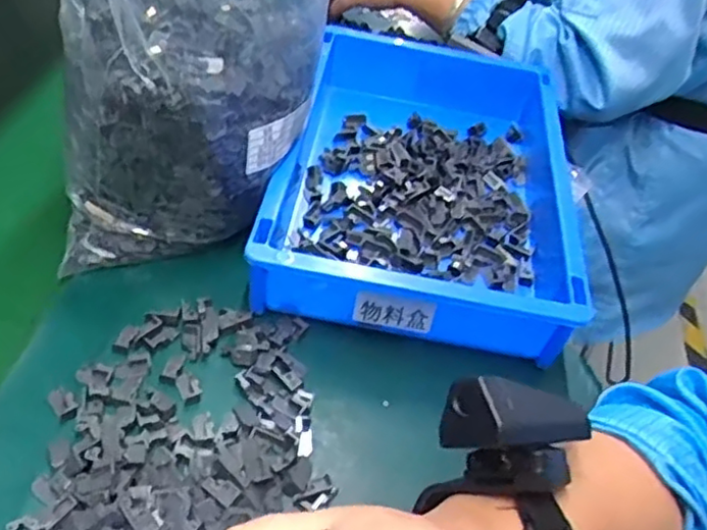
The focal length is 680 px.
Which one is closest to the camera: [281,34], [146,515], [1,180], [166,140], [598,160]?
[146,515]

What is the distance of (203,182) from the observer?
0.43 m

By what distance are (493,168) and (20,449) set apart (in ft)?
1.35

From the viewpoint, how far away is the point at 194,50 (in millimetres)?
412

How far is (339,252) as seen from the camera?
48.1cm

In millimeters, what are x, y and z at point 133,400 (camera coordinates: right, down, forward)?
(-126, 77, 391)

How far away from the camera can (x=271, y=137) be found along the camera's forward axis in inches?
17.12

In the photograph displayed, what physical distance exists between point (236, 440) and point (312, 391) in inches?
2.39

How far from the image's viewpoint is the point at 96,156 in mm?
427

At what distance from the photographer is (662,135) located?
2.469ft

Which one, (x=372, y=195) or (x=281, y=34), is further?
(x=372, y=195)

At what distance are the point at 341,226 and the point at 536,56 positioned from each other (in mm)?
276

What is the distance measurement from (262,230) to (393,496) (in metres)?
0.18

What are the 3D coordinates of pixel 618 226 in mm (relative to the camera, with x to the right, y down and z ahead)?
(306, -44, 790)

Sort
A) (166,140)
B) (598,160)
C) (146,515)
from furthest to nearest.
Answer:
1. (598,160)
2. (166,140)
3. (146,515)

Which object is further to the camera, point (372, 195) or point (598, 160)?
point (598, 160)

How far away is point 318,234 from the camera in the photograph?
19.60 inches

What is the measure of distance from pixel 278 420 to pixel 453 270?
0.17 meters

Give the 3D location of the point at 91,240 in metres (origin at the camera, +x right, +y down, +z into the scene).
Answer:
(-0.177, -0.017, 0.461)

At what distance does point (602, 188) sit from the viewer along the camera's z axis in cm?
79.0

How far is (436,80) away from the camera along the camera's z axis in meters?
0.65

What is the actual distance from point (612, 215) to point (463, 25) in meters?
0.28

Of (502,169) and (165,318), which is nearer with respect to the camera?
(165,318)
